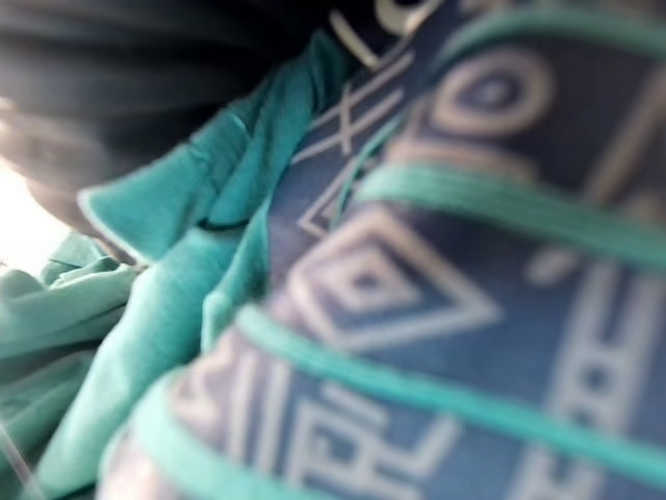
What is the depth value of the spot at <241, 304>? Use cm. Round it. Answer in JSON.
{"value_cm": 6}
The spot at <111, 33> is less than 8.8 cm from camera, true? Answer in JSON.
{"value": true}
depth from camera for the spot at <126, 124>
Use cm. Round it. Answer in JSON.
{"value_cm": 7}
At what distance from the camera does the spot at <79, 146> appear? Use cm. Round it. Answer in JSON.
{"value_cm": 7}
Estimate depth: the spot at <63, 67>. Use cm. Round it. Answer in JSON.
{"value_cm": 6}
